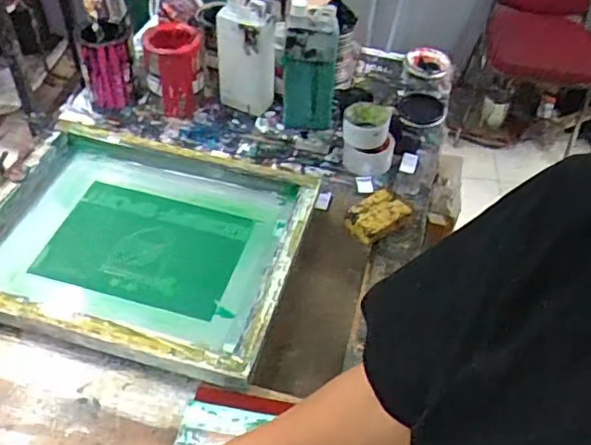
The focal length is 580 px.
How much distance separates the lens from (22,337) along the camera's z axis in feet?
2.720

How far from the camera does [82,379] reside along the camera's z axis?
31.09 inches

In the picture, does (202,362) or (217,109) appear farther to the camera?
(217,109)

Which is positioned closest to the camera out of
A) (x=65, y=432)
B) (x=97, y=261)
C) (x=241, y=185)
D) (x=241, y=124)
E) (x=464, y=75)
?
(x=65, y=432)

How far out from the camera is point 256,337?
80.4cm

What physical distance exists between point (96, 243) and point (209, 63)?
45.1 centimetres

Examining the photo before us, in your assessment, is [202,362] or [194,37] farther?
[194,37]

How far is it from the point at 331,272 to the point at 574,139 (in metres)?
2.062

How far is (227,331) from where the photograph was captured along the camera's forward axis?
85.2 centimetres

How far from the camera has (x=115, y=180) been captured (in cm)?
105.0

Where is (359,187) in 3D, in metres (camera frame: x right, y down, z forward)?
(0.120, -0.066, 1.096)

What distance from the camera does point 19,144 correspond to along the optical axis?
8.047 ft

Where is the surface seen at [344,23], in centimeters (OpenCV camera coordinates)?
(9.9, -39.9, 117.2)

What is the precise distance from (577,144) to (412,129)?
5.712 feet

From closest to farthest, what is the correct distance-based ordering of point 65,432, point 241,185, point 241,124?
point 65,432 < point 241,185 < point 241,124

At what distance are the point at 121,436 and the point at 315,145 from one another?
0.646 m

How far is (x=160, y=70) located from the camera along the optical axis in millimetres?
1120

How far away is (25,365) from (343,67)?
2.841 feet

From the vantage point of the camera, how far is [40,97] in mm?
2354

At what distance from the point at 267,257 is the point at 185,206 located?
0.181 meters

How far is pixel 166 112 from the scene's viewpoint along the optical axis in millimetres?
1167

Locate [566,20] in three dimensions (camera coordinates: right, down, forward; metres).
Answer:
(1.097, -0.816, 2.361)
